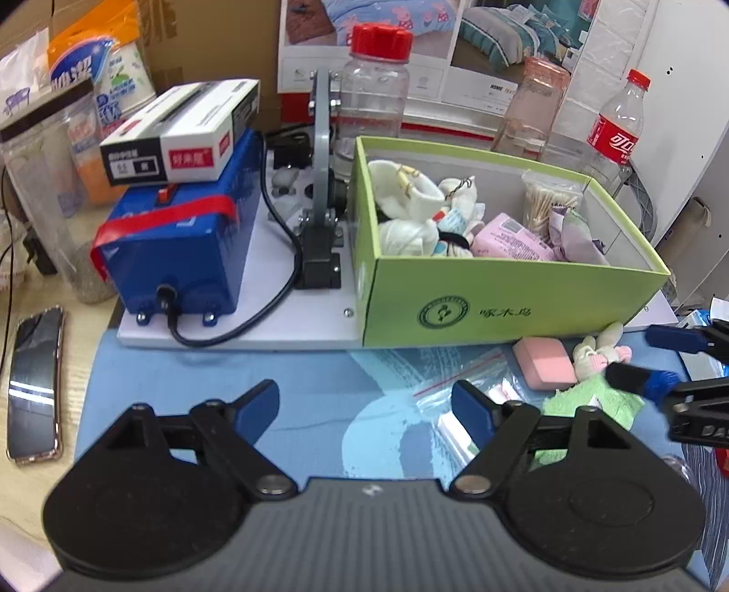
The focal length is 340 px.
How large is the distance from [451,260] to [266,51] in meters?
0.338

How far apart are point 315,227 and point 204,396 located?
0.514ft

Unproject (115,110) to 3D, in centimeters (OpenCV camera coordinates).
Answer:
(-28.3, -20.9, 24.2)

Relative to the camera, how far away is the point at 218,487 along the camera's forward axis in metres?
0.053

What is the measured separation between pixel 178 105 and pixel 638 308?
1.500 ft

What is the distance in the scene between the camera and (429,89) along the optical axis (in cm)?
36.2

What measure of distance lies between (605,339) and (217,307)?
13.12 inches

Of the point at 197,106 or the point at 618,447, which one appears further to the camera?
the point at 197,106

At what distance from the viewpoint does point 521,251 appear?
27.0 centimetres

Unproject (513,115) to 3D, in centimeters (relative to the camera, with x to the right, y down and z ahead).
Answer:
(14.9, -20.2, 30.6)

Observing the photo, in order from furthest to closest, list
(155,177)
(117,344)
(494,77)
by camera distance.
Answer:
(494,77), (117,344), (155,177)

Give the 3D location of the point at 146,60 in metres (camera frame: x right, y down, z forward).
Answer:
(-0.272, -0.288, 0.254)

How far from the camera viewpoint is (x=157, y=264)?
0.633ft

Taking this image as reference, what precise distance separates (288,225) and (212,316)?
107 mm

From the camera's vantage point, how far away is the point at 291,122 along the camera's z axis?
1.318 ft

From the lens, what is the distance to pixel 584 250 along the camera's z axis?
0.244m

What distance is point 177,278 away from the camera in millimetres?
206

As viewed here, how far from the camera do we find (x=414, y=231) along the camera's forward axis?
23.2 cm

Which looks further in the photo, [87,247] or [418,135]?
[418,135]

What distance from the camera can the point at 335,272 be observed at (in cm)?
27.3

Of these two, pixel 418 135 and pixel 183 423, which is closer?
pixel 183 423

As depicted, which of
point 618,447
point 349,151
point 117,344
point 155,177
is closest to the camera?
point 618,447

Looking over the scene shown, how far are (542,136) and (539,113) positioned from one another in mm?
29
